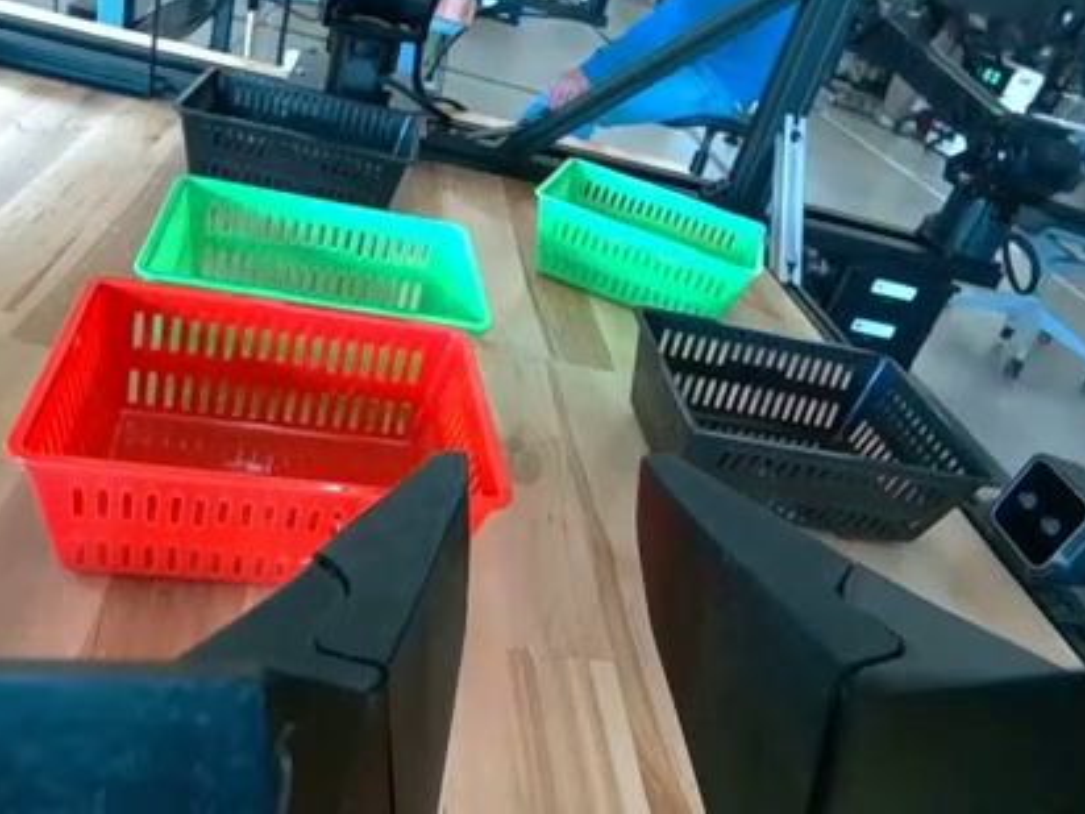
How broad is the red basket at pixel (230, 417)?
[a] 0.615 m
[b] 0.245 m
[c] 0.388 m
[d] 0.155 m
d
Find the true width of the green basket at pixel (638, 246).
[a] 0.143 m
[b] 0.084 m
a
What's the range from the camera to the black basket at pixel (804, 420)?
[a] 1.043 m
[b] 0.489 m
b
